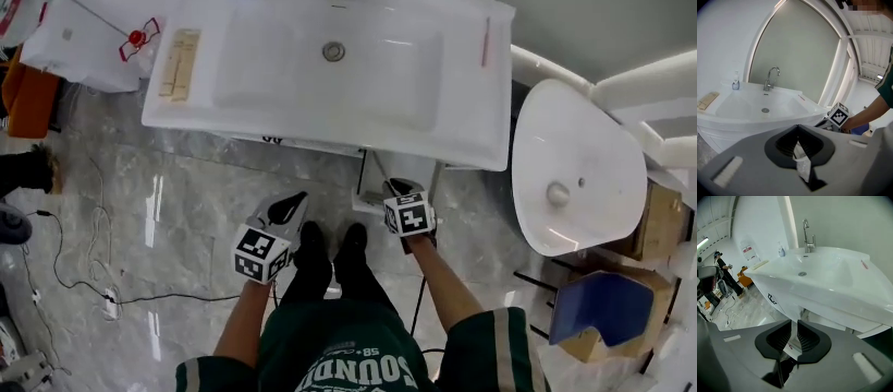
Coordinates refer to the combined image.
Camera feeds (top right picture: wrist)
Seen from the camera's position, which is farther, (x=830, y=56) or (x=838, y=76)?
(x=838, y=76)

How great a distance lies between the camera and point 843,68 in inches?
57.22

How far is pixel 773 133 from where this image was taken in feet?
0.22

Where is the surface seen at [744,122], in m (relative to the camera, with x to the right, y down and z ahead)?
(-0.180, 0.089, 0.157)

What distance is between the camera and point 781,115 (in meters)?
0.51

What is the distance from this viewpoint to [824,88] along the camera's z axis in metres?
1.37

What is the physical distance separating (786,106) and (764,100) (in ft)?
0.82

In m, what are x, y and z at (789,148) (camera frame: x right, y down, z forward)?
(-0.009, 0.078, 0.072)

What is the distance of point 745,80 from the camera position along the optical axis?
0.53 meters

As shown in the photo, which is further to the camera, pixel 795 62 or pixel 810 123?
pixel 795 62

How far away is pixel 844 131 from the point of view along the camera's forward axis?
7.42 inches

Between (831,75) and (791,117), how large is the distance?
4.842 feet

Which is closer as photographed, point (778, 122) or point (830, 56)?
point (778, 122)

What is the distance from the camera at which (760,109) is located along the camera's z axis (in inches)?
18.73

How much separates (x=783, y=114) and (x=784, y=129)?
0.48 metres

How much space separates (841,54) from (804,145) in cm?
186.9

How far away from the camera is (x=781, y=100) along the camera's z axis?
62.7 cm

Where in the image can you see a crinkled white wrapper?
(803,164)
